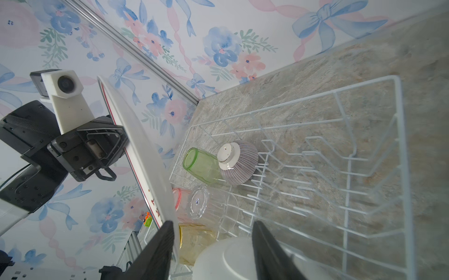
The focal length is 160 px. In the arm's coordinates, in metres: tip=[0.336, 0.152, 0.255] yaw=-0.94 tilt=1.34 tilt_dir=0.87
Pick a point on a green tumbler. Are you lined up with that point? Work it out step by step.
Green tumbler: at (200, 162)
Going straight down, the gripper lands at: (332, 270)
Gap right in the picture ≈ -0.184 m
Gap up in the picture ≈ 0.219 m
Picture right, in the arm's axes = (cos(yaw), sin(yaw)) = (cos(-0.94), sin(-0.94)) = (0.590, -0.808)
Picture up, in the arm's axes = (-sin(yaw), cos(yaw)) = (0.808, 0.590)
Move = gap right · picture right + gap up · picture up = -0.184 · (0.590, -0.808) + 0.219 · (0.808, 0.590) = (0.068, 0.278) m
Goal = tip + move = (0.336, 0.152) + (0.068, 0.278) = (0.404, 0.430) m
Length of the move = √(0.068² + 0.278²) = 0.286 m
Lined up (within 0.02 m)? 0.286 ≥ 0.02, so no
